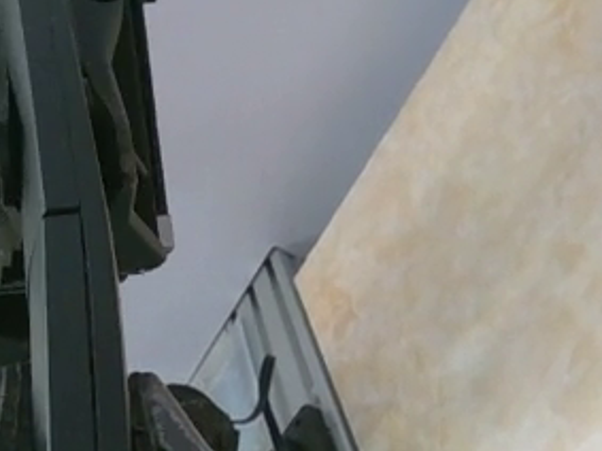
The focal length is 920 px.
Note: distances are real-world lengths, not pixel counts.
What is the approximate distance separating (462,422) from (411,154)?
0.23 meters

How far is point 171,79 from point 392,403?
319 millimetres

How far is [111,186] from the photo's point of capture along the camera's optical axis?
0.16 m

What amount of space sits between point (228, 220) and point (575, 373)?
0.40m

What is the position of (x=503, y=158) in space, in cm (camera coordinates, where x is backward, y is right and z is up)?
(-56.6, 11.3, 3.8)

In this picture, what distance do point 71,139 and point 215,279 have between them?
0.69 m

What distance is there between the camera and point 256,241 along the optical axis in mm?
806

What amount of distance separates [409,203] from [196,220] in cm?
21.7

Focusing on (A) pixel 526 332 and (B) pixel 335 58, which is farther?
(B) pixel 335 58

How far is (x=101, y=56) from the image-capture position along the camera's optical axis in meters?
0.19

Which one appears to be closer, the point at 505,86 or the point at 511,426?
the point at 511,426

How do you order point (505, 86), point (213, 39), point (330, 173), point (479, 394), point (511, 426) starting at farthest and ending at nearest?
point (330, 173) → point (213, 39) → point (505, 86) → point (479, 394) → point (511, 426)

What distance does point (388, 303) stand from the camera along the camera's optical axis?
61.2cm

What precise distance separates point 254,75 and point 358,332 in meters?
0.23

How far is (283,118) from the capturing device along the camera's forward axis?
76.2 cm

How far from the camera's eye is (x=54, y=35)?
6.03 inches

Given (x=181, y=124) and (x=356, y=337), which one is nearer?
(x=356, y=337)

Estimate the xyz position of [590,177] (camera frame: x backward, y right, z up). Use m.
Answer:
(-0.491, 0.139, 0.023)

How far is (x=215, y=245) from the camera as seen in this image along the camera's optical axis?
0.80 metres

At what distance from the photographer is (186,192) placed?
773mm

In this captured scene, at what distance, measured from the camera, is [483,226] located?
55.3 centimetres

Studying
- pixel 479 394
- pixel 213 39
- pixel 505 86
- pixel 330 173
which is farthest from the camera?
pixel 330 173

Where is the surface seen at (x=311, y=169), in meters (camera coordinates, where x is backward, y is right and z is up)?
(-0.786, 0.006, 0.046)
